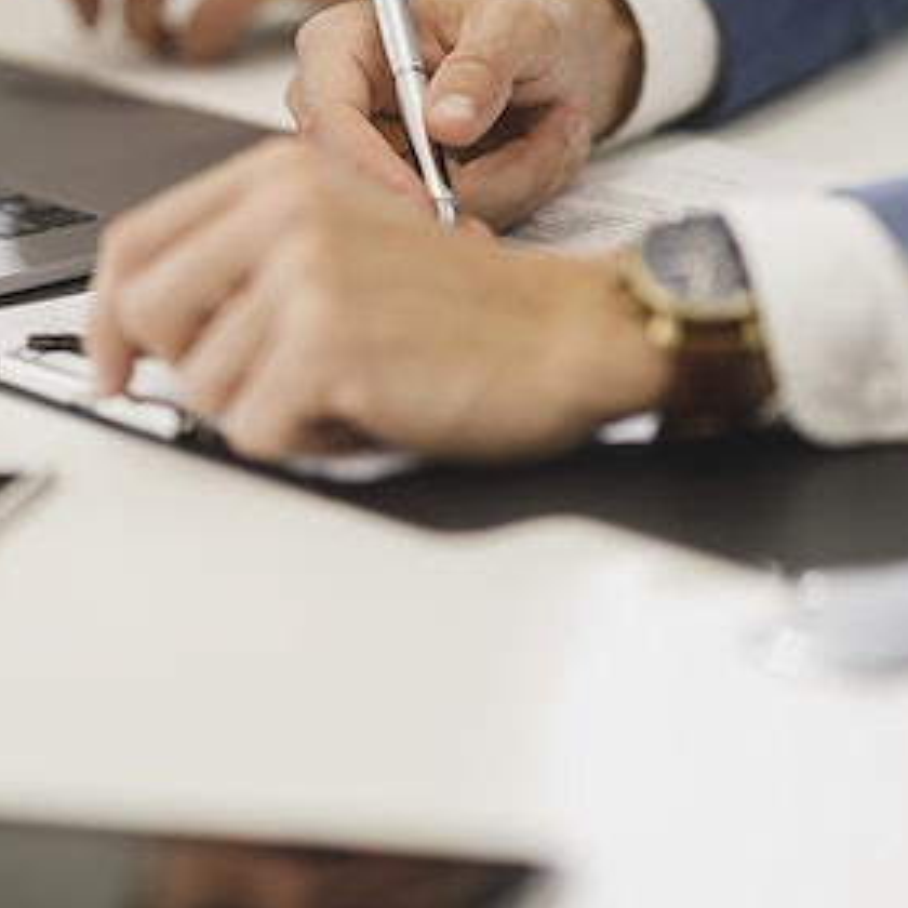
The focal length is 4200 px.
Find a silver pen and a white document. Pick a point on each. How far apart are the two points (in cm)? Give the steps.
Silver pen: at (400, 43), depth ~ 133.2 cm
White document: at (653, 192), depth ~ 140.8 cm
Offset across the image ~ 9.8 cm
Depth offset = 140.8 - 133.2 = 7.6 cm
Distance = sqrt(offset across the image**2 + depth offset**2) = sqrt(9.8**2 + 7.6**2) = 12.4 cm
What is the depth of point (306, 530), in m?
1.105
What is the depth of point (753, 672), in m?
1.029
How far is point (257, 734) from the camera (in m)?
1.005
